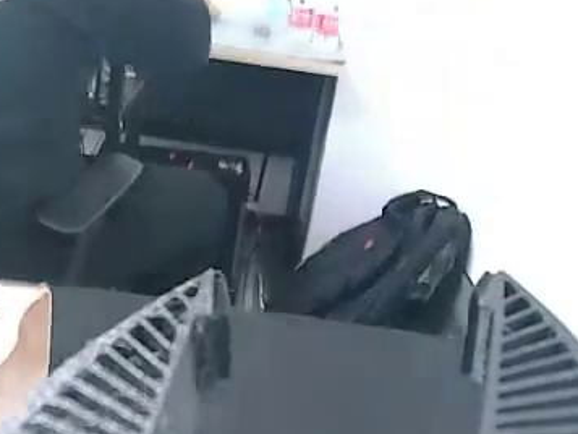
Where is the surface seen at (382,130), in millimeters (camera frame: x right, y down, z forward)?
(194, -179, 1508)

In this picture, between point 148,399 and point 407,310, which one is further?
point 407,310

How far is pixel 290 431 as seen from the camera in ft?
1.424

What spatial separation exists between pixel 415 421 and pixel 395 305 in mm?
1051

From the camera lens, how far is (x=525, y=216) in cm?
153.8

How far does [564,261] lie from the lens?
1563 mm

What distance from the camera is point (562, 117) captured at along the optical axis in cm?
144.9

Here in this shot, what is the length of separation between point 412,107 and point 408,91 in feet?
0.114

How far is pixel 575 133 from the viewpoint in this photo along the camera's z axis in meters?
1.458

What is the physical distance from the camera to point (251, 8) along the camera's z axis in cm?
143.5

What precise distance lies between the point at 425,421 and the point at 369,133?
109.9cm

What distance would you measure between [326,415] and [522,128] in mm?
1149

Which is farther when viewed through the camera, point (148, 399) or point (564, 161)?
point (564, 161)

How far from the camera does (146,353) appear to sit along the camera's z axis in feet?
0.350

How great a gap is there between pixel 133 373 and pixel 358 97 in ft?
4.644

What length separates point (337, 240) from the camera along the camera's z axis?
5.128 feet

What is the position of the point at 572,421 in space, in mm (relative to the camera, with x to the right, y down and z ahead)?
(34, 25, 92)

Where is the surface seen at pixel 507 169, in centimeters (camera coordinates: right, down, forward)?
(44.5, -9.8, 150.5)

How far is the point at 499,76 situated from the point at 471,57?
6.7 centimetres

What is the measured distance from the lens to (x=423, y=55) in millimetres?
1435
